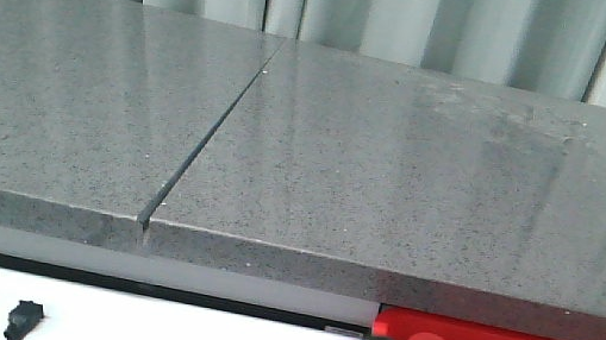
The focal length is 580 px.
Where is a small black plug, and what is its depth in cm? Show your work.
Pixel: (24, 316)
Endpoints: (7, 339), (35, 304)
Apparent size = √((35 - 7)² + (339 - 304)²) = 45 px
Physical size ≈ 3.7 cm
Depth = focal length · physical size / apparent size = 580 · 3.7 / 45 = 47.7 cm
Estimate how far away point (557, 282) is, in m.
0.563
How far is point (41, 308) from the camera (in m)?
0.518
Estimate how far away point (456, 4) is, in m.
1.042
